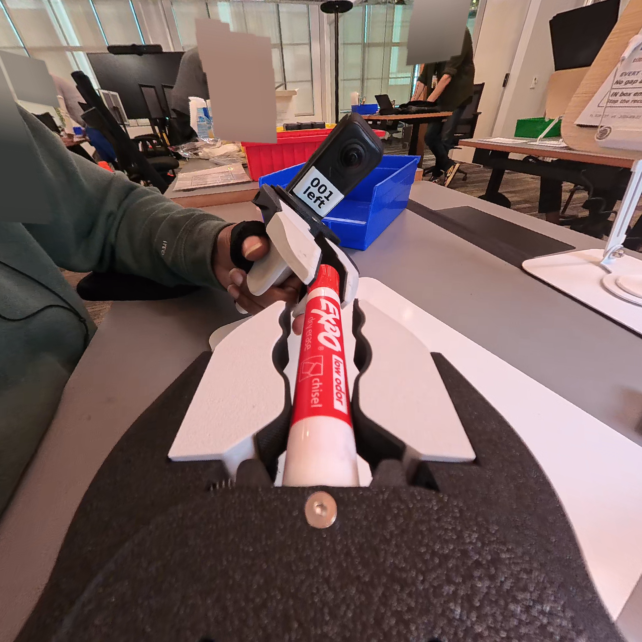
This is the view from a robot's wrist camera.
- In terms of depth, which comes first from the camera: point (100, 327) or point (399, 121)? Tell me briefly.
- I'd say point (100, 327).
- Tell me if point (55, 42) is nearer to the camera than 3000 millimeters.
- no
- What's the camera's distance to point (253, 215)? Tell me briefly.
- 629 millimeters.
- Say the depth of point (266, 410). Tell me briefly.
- I'd estimate 73 millimeters.
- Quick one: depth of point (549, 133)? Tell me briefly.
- 1768 millimeters.
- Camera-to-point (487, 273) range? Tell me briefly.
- It's about 380 millimeters away.
